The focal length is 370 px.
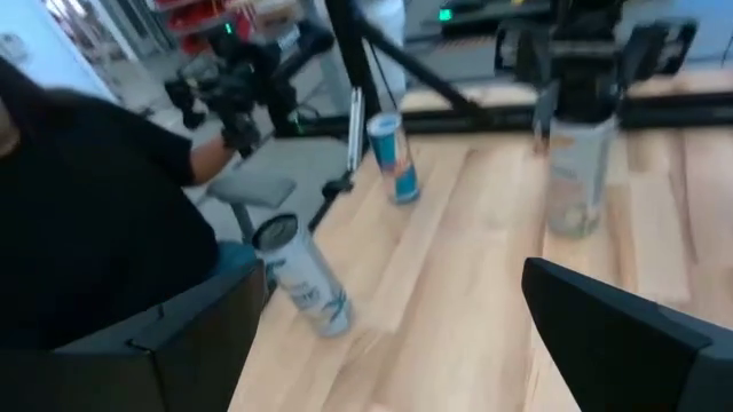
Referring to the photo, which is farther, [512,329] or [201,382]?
[512,329]

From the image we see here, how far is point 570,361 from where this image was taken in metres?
0.087

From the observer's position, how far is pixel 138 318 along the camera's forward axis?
68 millimetres

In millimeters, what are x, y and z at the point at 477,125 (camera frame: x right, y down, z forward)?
(205, -150, 667)

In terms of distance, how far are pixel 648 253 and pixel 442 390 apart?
27.4 centimetres

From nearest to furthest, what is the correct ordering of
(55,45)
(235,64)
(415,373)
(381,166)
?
(415,373) → (381,166) → (235,64) → (55,45)

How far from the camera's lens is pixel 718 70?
58.8 centimetres

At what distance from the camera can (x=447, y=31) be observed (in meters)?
1.023

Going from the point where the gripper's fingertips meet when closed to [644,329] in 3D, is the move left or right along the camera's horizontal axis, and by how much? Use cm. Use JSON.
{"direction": "right", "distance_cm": 4.0}

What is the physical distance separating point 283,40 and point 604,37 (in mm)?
672

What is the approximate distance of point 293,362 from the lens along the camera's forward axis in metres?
0.430

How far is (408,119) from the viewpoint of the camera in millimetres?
752

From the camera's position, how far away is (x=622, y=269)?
1.314ft

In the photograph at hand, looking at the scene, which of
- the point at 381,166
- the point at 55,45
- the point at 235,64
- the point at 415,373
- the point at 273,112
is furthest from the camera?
the point at 55,45

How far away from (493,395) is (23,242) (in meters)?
0.660

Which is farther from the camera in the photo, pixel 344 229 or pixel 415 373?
pixel 344 229

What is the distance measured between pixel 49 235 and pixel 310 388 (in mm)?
479

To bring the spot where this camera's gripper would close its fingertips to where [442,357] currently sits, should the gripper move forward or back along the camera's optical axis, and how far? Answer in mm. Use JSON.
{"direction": "forward", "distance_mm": 276}

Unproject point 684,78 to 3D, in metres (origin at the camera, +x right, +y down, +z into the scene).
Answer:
(0.525, -0.213, 0.600)

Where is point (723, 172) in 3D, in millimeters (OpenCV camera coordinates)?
(446, -45, 456)

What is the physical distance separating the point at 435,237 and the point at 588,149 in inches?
8.51

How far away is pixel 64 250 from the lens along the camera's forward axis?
57.6cm

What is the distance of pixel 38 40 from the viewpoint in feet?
7.002

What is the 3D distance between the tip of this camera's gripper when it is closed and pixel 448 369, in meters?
0.312

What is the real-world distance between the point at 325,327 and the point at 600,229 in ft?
1.150

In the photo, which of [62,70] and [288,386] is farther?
[62,70]

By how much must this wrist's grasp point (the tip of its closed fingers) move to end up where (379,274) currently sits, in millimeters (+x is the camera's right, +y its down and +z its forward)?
(11, 69, 385)
